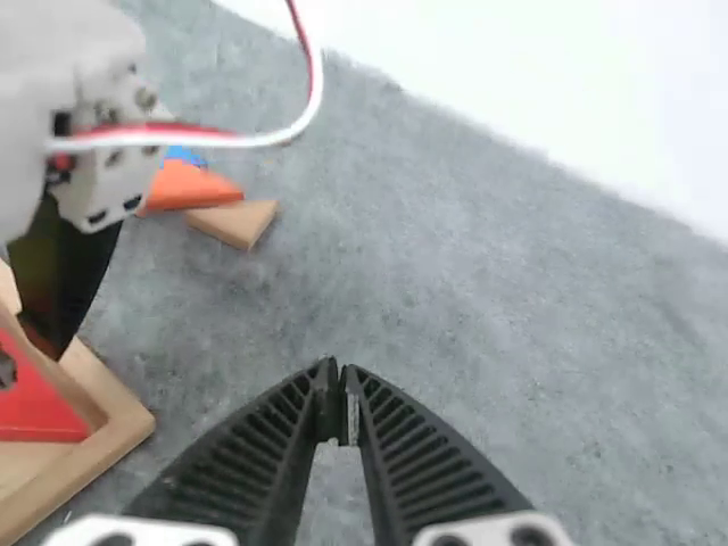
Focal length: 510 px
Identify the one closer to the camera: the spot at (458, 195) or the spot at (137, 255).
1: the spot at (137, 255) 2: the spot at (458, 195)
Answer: 1
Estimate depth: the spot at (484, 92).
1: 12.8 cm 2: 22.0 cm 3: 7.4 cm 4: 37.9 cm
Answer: 4
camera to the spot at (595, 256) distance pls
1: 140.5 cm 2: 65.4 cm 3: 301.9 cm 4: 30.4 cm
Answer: 4
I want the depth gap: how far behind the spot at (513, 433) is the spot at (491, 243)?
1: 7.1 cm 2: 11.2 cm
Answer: 1
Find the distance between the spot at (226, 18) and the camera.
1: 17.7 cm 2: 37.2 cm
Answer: 2
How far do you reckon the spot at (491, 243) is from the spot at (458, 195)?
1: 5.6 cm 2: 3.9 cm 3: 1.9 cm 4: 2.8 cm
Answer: 2
